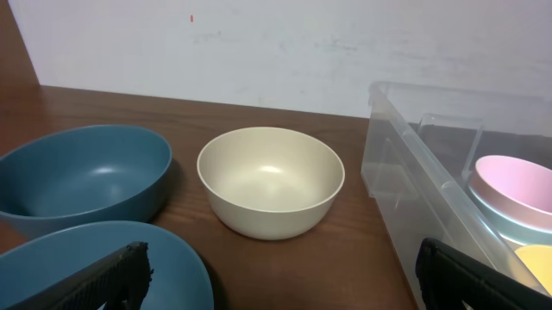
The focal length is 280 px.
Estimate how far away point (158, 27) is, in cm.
55.1
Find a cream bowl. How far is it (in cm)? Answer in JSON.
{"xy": [271, 171], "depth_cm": 40.0}
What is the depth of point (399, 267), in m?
0.292
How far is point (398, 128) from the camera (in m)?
0.274
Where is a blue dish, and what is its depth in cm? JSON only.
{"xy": [83, 176], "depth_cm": 35.8}
